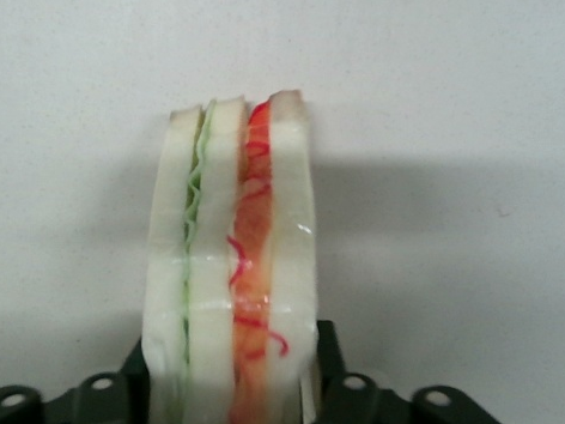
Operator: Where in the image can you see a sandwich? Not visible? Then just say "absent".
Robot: 232,271
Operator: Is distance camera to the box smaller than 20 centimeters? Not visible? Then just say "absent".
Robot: absent
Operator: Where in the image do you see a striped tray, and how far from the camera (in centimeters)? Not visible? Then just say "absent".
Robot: absent
